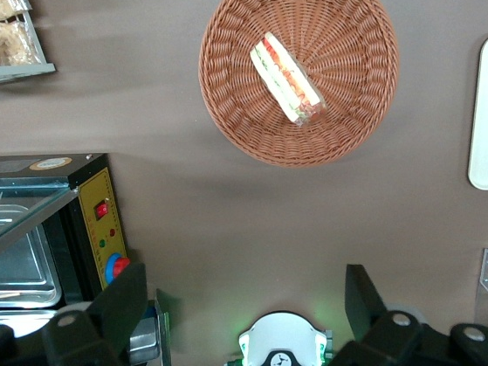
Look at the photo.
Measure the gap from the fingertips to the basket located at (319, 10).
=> 44.8 cm
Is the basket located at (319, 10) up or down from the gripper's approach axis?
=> up
